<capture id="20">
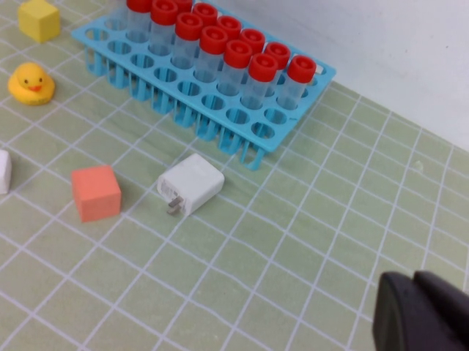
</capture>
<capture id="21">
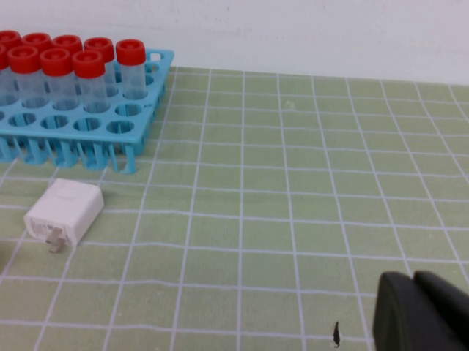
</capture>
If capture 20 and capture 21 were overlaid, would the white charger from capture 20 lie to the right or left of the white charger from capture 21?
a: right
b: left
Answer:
a
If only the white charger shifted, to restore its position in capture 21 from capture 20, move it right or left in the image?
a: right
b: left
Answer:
b
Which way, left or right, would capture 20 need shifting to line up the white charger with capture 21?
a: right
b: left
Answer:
b
